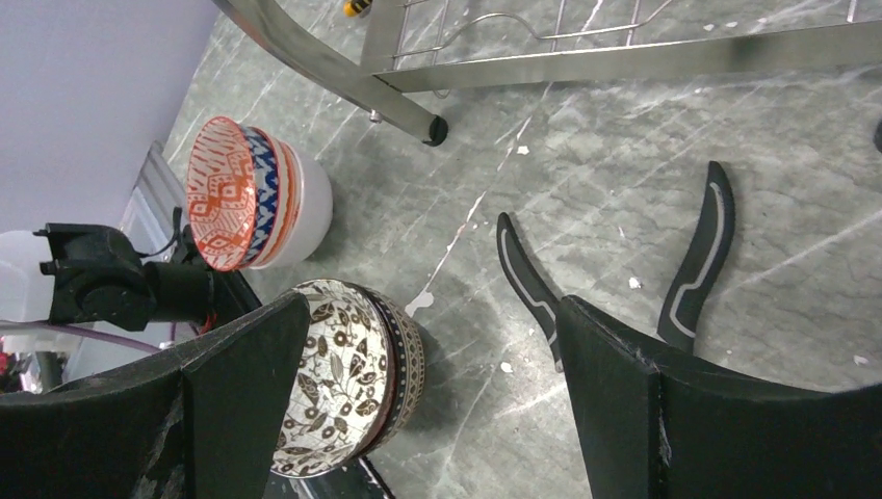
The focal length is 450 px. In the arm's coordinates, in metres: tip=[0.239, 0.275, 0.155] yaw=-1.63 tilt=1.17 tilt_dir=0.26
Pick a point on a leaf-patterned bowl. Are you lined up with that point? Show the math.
Leaf-patterned bowl: at (335, 411)
Spot straight below the gripper: (586, 318)
Gap right in the image ≈ -0.162 m
Gap up in the image ≈ -0.061 m
Image right, in the arm's axes = (cos(yaw), sin(yaw)) = (cos(-1.63), sin(-1.63)) = (-0.059, -0.998)
Image up, in the arm's axes = (-sin(yaw), cos(yaw)) = (0.998, -0.059)
Move = gap right × image right + gap up × image up = -0.162 × (-0.059, -0.998) + (-0.061) × (0.998, -0.059) = (-0.051, 0.165) m
Target = tip + move = (0.239, 0.275) + (-0.051, 0.165) = (0.188, 0.440) m
Distance to move = √((-0.051)² + 0.165²) = 0.173 m
Lined up (within 0.02 m)? 0.173 ≥ 0.02, so no
